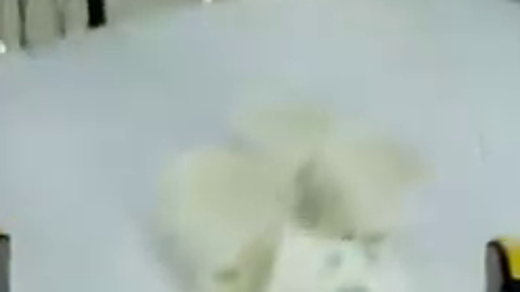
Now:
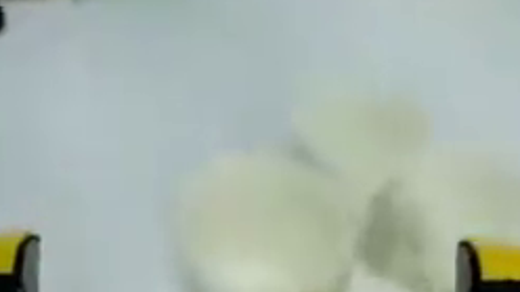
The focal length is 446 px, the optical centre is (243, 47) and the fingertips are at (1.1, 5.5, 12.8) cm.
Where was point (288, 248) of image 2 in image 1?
[243, 243]
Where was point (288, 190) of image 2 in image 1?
[237, 193]
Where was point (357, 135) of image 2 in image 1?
[292, 141]
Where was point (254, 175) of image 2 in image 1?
[208, 184]
